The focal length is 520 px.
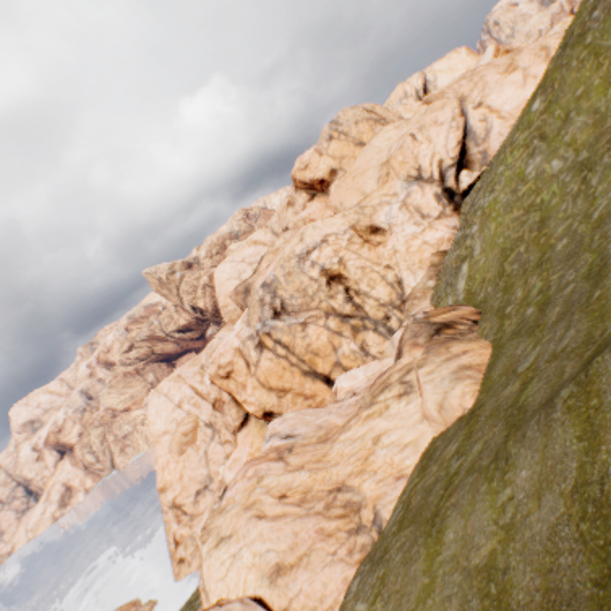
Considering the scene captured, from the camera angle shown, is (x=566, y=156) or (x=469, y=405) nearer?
(x=469, y=405)

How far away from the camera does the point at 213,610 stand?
19763 millimetres

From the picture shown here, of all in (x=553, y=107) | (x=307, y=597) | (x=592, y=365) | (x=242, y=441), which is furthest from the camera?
(x=242, y=441)

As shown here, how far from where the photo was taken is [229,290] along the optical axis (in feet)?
243

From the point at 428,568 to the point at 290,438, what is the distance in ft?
58.5

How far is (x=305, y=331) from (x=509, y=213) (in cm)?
2082

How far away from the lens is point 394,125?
186 ft

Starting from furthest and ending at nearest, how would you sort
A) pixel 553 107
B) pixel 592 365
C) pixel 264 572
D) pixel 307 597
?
pixel 553 107 → pixel 264 572 → pixel 307 597 → pixel 592 365

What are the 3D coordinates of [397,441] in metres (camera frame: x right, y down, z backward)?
(4.49, 6.53, -24.79)

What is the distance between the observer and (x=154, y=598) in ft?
209

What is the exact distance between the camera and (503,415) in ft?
54.4

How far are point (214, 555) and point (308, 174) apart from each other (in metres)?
53.2

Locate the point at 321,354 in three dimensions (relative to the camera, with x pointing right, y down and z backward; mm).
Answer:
(1543, 4285, -46065)

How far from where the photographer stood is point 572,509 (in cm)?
973

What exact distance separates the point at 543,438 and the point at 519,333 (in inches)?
432

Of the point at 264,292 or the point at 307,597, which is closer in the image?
the point at 307,597

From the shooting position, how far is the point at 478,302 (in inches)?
1218

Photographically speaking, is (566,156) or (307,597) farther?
(566,156)

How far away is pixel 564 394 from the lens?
38.7 feet

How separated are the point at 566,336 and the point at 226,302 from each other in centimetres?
5939

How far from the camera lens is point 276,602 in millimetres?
20514

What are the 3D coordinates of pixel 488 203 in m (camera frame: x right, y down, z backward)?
(12.55, -6.98, -34.75)

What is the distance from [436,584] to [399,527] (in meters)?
4.91
